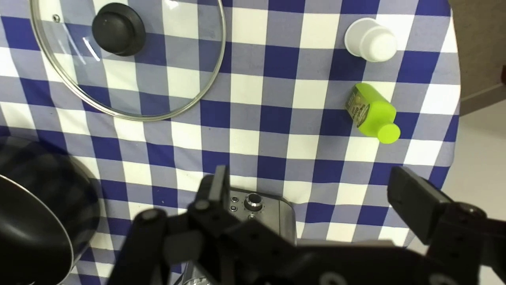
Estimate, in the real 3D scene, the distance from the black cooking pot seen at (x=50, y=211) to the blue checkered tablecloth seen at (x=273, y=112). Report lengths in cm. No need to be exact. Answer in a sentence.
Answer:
It's about 33 cm.
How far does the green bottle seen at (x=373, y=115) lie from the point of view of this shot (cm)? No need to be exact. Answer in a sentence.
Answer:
Its depth is about 32 cm.
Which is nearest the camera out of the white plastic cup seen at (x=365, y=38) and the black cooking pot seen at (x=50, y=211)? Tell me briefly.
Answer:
Should be the white plastic cup.
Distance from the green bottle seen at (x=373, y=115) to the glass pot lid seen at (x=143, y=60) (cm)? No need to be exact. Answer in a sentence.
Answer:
That's roughly 30 cm.
